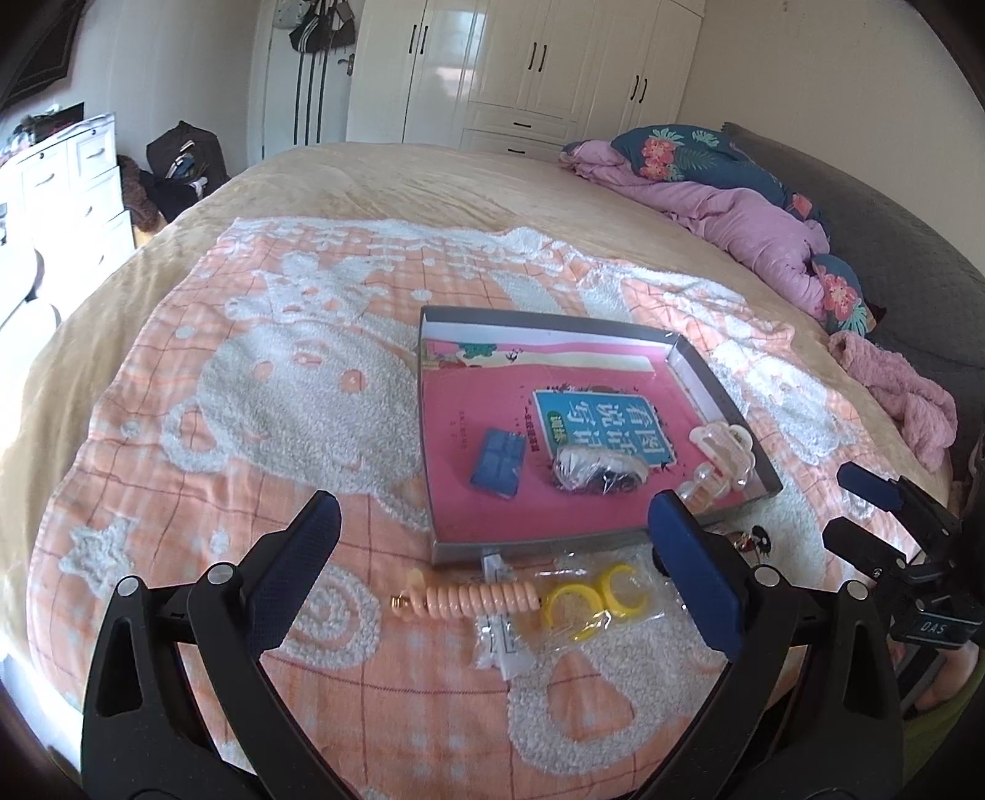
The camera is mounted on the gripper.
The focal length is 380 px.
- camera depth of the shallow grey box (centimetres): 19.9
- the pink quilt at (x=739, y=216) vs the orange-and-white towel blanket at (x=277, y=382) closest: orange-and-white towel blanket
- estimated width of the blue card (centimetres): 2.9
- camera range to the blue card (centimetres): 24.0
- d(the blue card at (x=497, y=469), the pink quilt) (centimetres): 124.3
